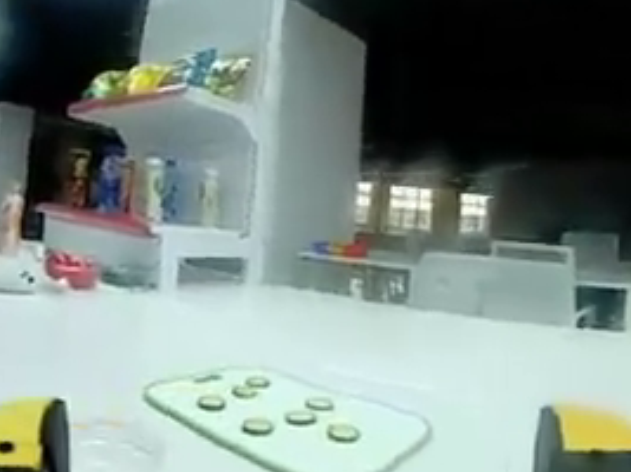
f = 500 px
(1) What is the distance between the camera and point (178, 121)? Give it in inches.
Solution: 57.7 inches from the camera.
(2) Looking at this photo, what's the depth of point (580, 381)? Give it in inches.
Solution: Estimated at 25.7 inches.
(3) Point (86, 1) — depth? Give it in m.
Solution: Looks like 3.727 metres.
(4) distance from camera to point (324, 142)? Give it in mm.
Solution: Its depth is about 3831 millimetres.
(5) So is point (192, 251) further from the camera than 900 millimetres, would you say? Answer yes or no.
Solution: yes
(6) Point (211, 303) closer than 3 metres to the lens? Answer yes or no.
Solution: yes
